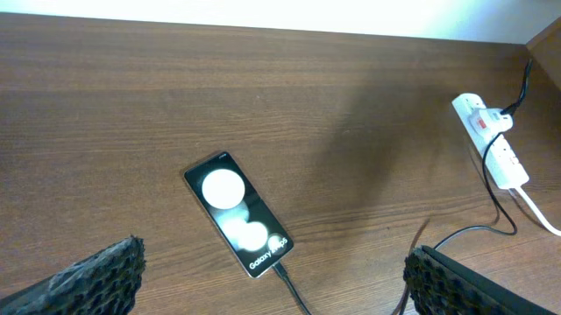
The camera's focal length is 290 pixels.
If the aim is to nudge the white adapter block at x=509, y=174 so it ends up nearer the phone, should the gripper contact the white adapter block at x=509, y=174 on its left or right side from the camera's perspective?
right
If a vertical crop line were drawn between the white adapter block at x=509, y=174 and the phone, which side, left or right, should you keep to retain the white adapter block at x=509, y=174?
right
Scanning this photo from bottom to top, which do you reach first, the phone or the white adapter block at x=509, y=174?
the phone
